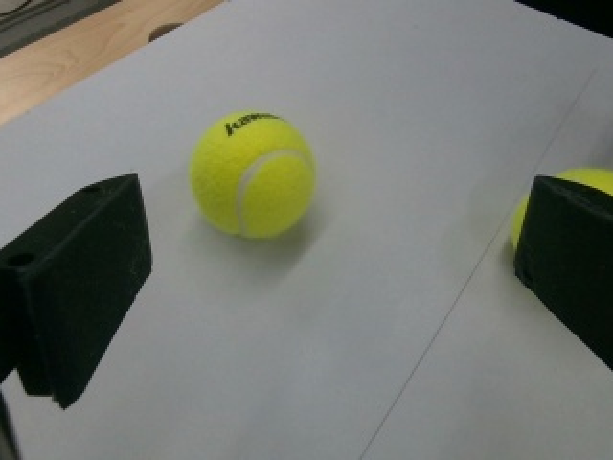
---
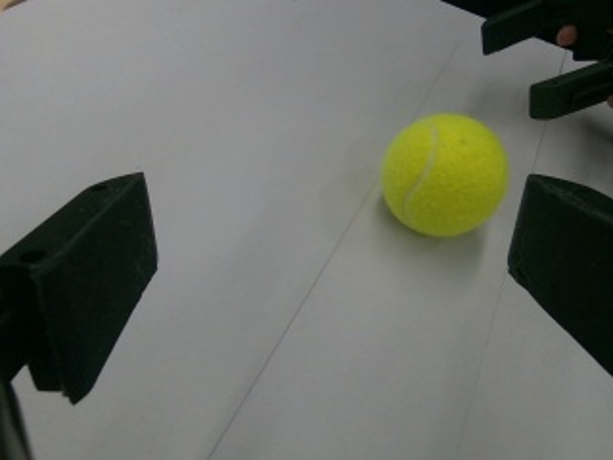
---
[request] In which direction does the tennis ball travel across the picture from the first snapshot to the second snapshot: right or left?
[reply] right
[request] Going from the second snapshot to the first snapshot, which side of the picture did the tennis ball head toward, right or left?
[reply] left
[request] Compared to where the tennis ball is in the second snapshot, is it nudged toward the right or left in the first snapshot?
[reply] left
